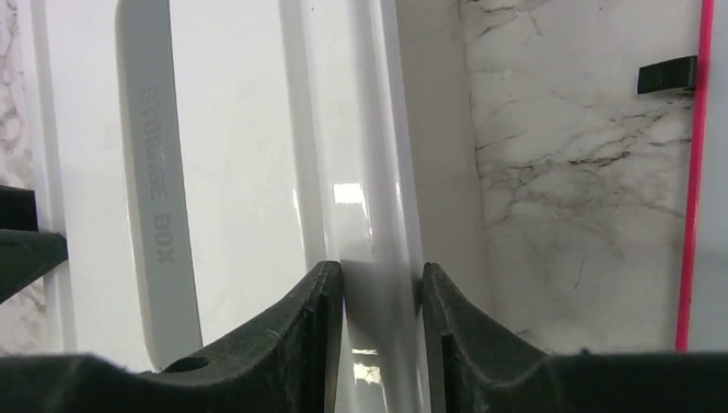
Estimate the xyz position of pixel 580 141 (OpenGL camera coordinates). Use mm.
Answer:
(118, 35, -250)

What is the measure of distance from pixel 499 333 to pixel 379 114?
3.17 inches

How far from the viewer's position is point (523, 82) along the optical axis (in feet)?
0.869

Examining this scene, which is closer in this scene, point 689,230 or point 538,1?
point 689,230

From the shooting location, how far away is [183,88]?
19.0 cm

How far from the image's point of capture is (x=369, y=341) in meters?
0.143

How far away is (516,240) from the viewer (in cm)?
26.9

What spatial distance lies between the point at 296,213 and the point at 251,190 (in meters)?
0.022

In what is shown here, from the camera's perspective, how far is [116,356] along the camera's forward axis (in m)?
0.220

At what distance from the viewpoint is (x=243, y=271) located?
0.175 m

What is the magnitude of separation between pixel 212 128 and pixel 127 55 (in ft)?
0.207

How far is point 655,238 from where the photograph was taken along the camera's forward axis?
0.756 ft

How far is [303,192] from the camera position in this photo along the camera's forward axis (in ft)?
0.518

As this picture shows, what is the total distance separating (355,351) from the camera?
0.480 feet

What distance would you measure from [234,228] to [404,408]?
8.7 cm

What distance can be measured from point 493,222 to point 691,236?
103mm

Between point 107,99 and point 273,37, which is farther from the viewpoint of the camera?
point 107,99

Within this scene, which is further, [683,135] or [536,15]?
[536,15]

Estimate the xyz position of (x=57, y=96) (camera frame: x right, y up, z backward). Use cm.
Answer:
(-14.9, 5.3, -24.2)

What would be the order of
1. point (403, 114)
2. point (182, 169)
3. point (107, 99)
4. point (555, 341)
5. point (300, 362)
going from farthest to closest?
1. point (555, 341)
2. point (107, 99)
3. point (182, 169)
4. point (403, 114)
5. point (300, 362)

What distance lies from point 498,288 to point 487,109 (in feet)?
0.349

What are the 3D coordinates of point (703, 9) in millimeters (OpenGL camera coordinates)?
(150, 87, -198)

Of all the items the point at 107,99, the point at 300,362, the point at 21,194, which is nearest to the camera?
the point at 300,362
